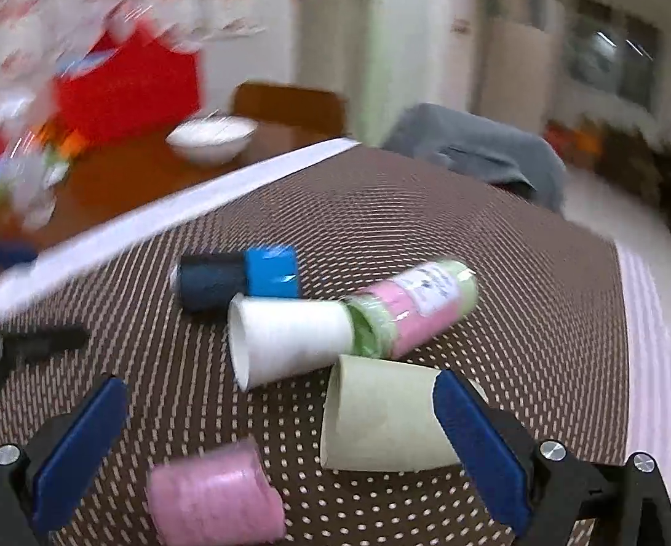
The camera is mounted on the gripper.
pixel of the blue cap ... (272,272)
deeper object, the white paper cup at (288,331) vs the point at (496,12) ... point at (496,12)
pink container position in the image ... (214,496)
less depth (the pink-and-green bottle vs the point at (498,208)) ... pink-and-green bottle
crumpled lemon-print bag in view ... no
